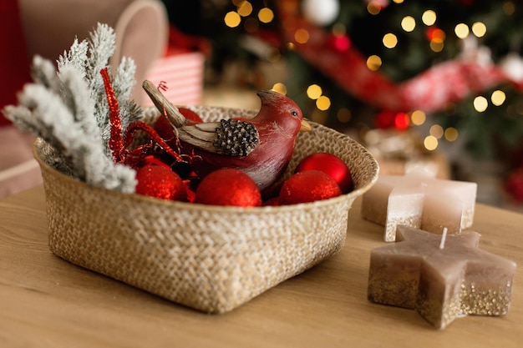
How long would the star-shaped candle @ (439, 276) be if I held it up to a ruler? Reply in plain English. 101 mm end to end.
What length does the white star candle @ (419, 204) have? Reply in plain English. I'd put the white star candle @ (419, 204) at 94 mm.
Which is more close to camera, the star-shaped candle @ (439, 276) or the white star candle @ (419, 204)? Reply in plain English. The star-shaped candle is nearer the lens.
